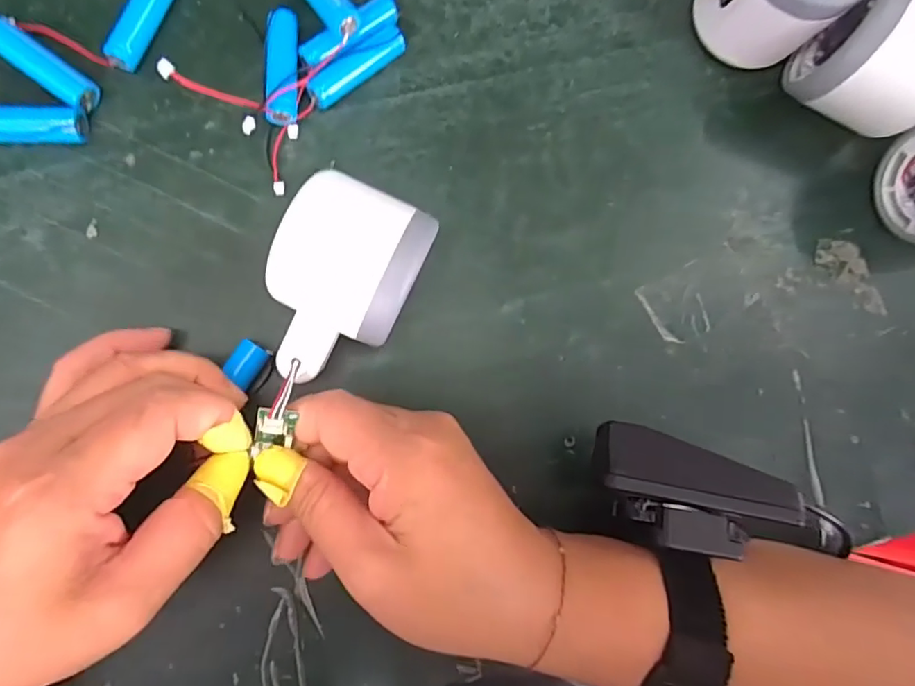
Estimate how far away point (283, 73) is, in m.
0.251
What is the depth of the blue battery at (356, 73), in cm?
26.4
